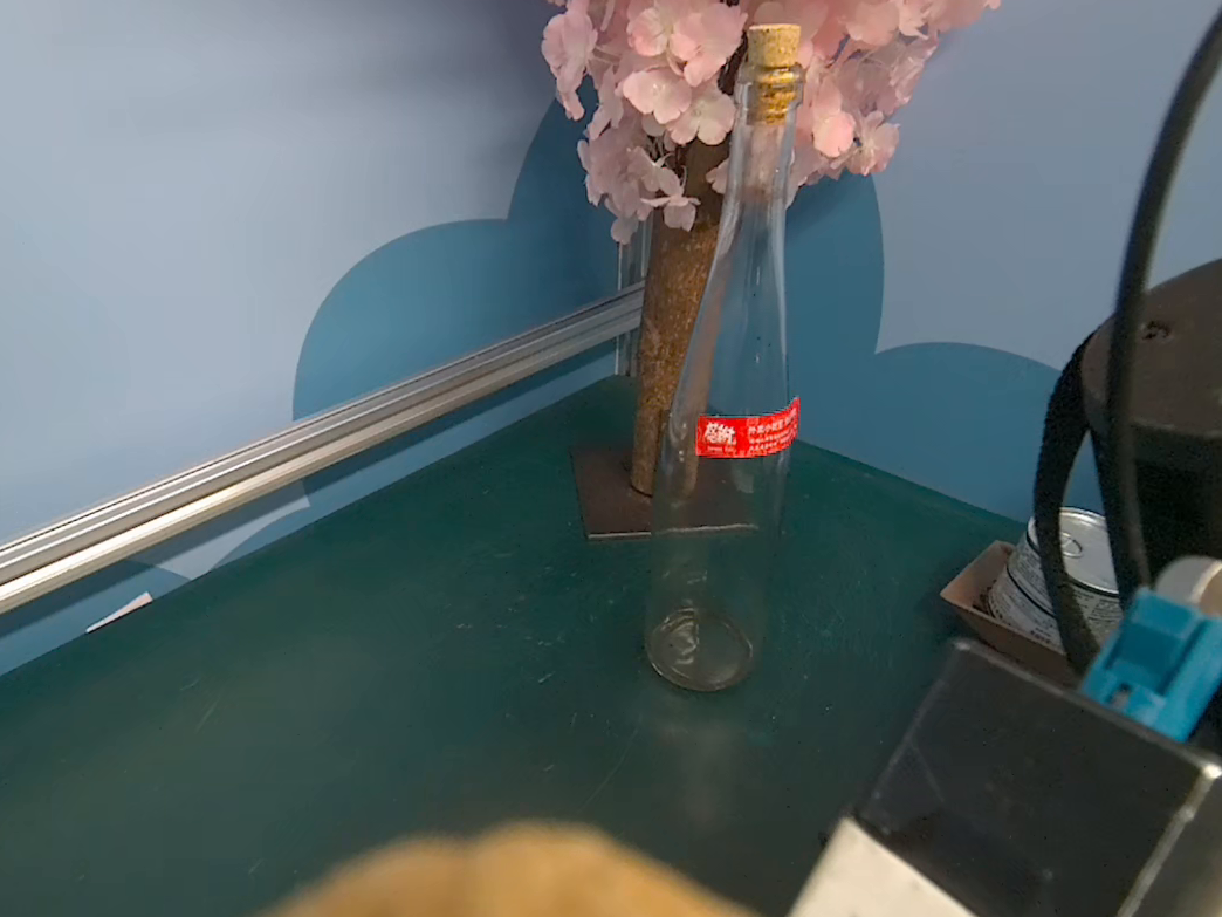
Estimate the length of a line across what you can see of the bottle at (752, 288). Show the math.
True size: about 33.8 cm
Endpoints: (688, 687), (795, 26)
Size in the image = sqrt((795 - 688)^2 + (687 - 26)^2) = 670 px
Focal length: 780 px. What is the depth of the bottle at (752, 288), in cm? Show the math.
Distance = focal length * true size / size in the image = 780 * 33.8 / 670 = 39.3 cm
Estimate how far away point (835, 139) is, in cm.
47.9
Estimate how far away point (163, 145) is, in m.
0.50
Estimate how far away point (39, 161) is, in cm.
45.8
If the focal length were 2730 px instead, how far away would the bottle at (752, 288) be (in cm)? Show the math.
Distance = focal length * true size / size in the image = 2730 * 33.8 / 670 = 137.7 cm
